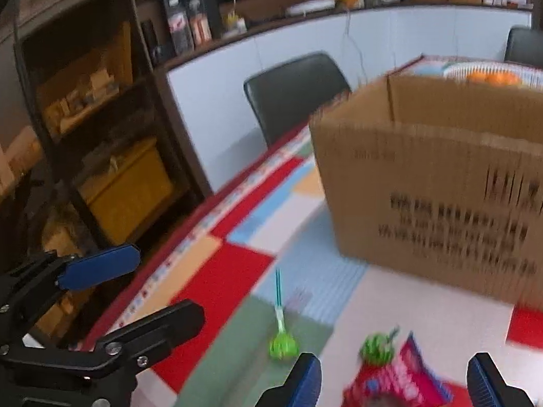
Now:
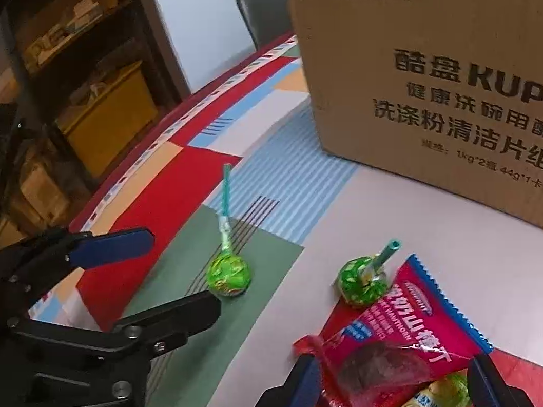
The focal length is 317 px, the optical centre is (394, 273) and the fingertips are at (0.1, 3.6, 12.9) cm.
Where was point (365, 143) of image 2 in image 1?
[373, 251]
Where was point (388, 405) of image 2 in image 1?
out of view
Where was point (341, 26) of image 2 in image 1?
[352, 177]
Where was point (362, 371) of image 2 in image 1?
[378, 406]
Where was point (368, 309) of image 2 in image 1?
[383, 367]
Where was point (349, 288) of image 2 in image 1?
[371, 353]
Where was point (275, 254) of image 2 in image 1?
[315, 333]
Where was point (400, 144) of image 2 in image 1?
[398, 253]
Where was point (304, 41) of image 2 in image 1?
[326, 182]
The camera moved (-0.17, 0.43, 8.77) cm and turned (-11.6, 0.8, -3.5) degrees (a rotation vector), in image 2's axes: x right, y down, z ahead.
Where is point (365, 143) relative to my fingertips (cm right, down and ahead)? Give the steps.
In image 1: (373, 251)
Lens distortion: too large to triangulate
Depth ≈ 19.5 cm
Right of the camera ≈ -1.9 cm
Down from the camera ≈ -8.5 cm
From the fingertips = (right, down, depth) - fingertips = (-1.9, -8.5, 19.5) - (0.1, 3.6, 12.9) = (-2.0, -12.1, 6.6) cm
Between the fingers? no
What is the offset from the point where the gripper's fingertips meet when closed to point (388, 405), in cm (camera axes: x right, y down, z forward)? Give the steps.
In image 1: out of view, so can't triangulate
Depth ≈ 13.1 cm
Right of the camera ≈ -0.3 cm
Down from the camera ≈ 5.8 cm
From the fingertips = (right, down, depth) - fingertips = (-0.3, 5.8, 13.1) - (0.1, 3.6, 12.9) = (-0.4, 2.2, 0.2) cm
Between the fingers? no
